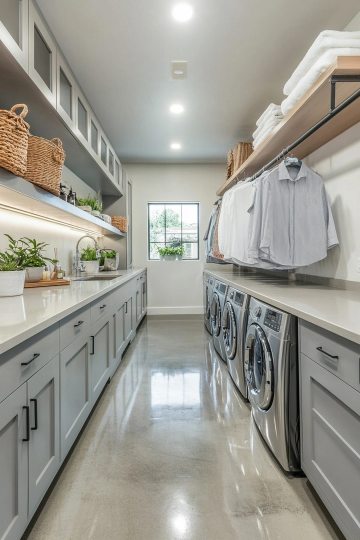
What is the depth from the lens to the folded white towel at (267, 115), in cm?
260.4
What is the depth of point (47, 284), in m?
2.402
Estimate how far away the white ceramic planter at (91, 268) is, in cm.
397.1
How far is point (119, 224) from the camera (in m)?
4.859
